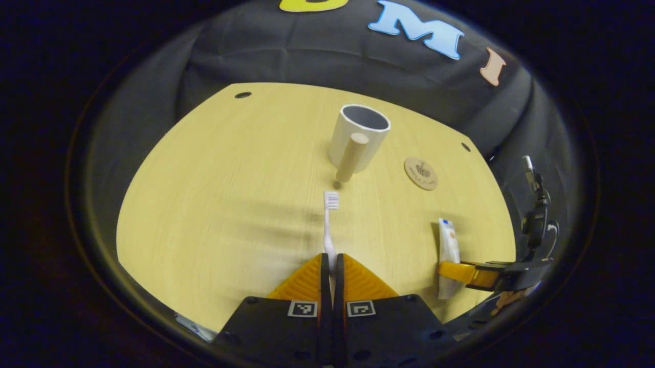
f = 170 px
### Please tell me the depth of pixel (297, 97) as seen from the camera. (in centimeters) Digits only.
44.9

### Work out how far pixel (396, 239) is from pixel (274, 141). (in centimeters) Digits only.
30.5

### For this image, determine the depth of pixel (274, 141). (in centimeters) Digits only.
31.0

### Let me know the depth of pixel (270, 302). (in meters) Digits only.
0.063

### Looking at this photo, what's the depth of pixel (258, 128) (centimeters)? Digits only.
33.1

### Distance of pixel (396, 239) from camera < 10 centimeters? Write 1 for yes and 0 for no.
0

